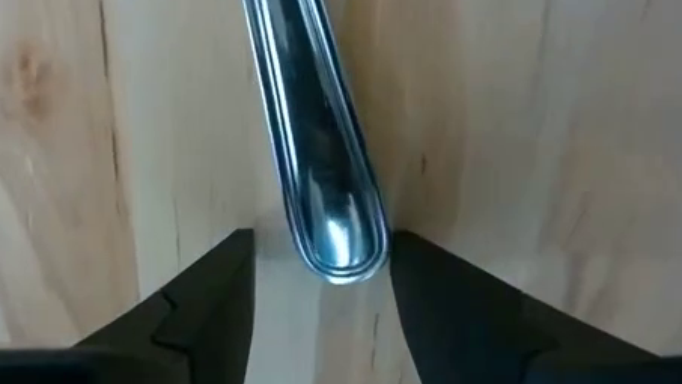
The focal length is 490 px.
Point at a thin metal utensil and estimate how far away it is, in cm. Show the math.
Location: (331, 196)
Opposite edges: (262, 93), (342, 71)
Size in the image = √((342 - 262)² + (93 - 71)²) = 83 px
True size ≈ 1.4 cm
Depth = focal length · true size / size in the image = 490 · 1.4 / 83 = 8.3 cm
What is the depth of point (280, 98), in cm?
8.2
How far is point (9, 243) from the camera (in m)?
0.101
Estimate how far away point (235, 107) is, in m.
0.083
